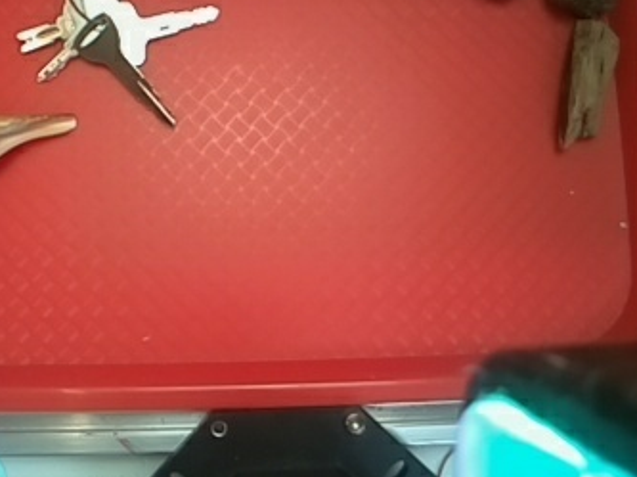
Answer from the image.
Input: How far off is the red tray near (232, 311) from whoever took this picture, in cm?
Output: 28.6
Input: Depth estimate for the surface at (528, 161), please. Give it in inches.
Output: 12.2
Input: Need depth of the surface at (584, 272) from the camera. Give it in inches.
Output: 12.2
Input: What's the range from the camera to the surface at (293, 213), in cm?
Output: 29.3
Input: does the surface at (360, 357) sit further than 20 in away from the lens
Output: No
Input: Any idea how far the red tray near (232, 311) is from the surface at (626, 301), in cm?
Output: 18.5
